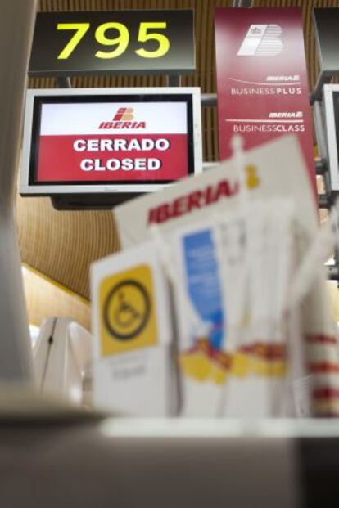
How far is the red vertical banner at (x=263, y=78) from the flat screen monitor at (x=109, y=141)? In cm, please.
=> 69.6 centimeters or so.
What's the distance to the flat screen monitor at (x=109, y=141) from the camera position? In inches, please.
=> About 159.3 inches from the camera.
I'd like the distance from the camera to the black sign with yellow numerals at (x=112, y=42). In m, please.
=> Depth: 4.316 meters.
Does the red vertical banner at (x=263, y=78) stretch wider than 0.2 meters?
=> Yes
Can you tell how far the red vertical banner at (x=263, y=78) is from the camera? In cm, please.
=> About 417.9 centimeters from the camera.
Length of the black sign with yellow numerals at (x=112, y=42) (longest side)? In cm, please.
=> Somewhere around 68.1 centimeters.
